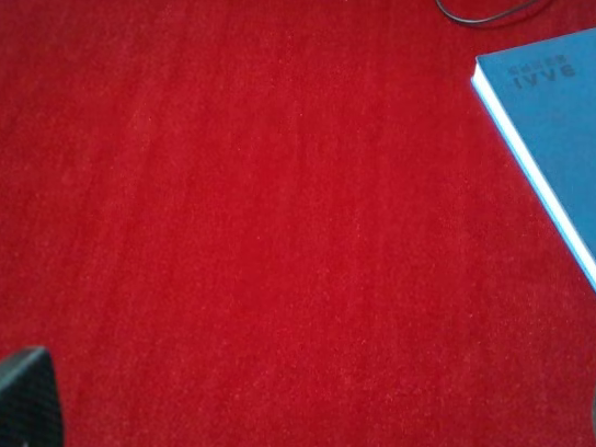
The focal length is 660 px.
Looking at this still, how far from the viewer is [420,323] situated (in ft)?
1.195

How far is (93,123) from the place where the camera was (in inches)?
17.41

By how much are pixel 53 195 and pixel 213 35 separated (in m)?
0.161

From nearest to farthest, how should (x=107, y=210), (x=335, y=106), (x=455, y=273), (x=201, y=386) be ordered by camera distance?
(x=201, y=386) < (x=455, y=273) < (x=107, y=210) < (x=335, y=106)

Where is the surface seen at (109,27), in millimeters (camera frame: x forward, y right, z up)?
(485, -137, 142)

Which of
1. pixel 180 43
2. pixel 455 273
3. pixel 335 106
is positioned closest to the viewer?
pixel 455 273

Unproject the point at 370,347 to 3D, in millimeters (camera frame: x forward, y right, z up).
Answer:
(358, 39, -67)

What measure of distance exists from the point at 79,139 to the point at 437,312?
252mm

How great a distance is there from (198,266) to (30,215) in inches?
4.42

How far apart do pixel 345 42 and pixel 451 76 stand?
7.8 centimetres

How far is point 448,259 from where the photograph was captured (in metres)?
0.383

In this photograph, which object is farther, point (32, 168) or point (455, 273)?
point (32, 168)

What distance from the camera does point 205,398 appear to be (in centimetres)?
34.9

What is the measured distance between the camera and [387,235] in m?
0.392

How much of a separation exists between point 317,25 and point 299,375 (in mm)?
255

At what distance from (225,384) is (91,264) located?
10.9cm

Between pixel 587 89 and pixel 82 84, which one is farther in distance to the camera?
pixel 82 84

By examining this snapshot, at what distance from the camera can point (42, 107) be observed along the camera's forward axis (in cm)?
45.0

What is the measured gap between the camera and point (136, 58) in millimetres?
469

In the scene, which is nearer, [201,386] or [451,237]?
[201,386]

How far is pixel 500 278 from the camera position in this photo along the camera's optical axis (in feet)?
1.232

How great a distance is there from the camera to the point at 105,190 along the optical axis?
1.363 ft

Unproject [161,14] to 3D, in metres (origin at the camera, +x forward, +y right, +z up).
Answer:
(0.489, -0.100, 0.153)
